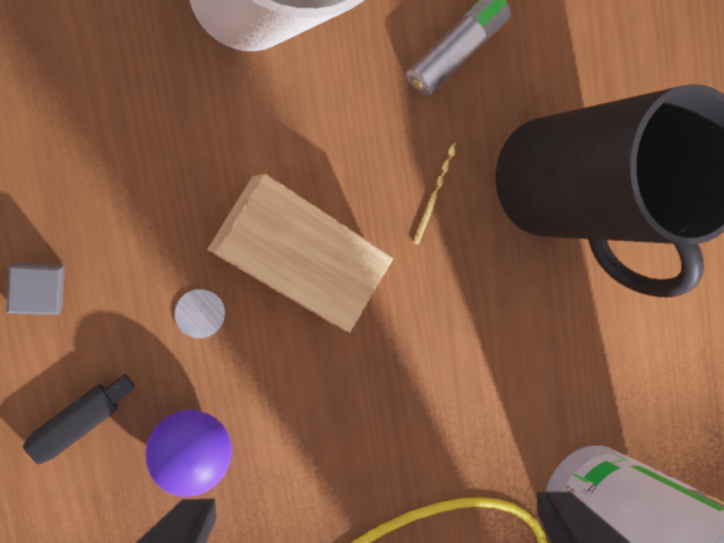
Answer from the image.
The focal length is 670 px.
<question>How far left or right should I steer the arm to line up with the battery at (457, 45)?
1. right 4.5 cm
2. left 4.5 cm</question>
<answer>1. right 4.5 cm</answer>
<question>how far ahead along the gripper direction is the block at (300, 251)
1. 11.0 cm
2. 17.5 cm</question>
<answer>2. 17.5 cm</answer>
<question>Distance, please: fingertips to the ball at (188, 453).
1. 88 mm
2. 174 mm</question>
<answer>2. 174 mm</answer>
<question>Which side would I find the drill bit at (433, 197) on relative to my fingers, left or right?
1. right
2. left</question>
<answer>1. right</answer>
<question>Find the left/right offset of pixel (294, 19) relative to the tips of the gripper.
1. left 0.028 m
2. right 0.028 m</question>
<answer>1. left 0.028 m</answer>
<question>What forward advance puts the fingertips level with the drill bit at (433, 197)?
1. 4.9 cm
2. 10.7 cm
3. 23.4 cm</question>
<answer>3. 23.4 cm</answer>
